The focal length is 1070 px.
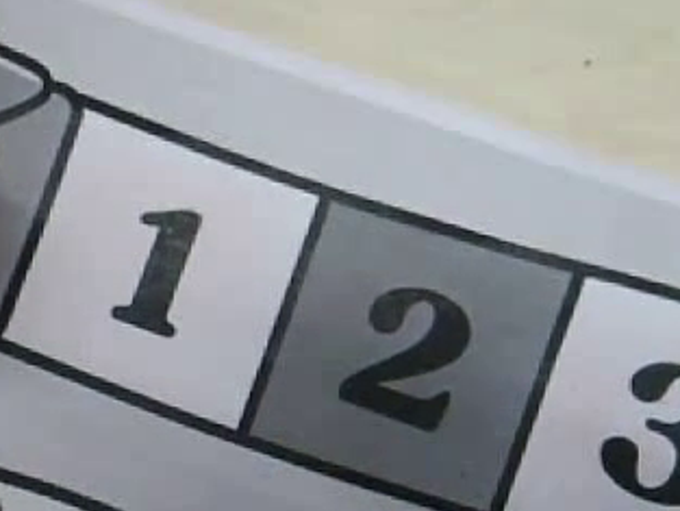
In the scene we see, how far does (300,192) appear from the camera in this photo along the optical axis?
190 mm

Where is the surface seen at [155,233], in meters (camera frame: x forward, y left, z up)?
(0.191, 0.033, 0.004)

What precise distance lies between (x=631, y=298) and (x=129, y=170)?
0.299 ft

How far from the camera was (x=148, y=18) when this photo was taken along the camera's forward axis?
0.195 meters

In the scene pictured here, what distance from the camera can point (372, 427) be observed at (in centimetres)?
18.6

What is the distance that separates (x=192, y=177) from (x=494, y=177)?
0.176ft

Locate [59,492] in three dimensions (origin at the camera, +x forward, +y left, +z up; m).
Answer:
(0.189, 0.050, -0.042)

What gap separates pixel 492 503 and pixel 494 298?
0.116 feet

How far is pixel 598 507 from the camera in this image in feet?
0.599

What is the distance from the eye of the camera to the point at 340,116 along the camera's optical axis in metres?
0.191

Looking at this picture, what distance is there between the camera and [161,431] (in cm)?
18.8

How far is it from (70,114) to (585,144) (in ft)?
0.301

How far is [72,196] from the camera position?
0.193 m

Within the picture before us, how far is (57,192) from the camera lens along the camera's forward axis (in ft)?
0.633

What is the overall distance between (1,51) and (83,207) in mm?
32

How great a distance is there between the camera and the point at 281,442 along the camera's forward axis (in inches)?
7.36

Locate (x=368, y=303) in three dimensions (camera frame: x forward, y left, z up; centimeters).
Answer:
(18.8, -0.5, -0.8)

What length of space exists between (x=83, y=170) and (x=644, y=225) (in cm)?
9.9
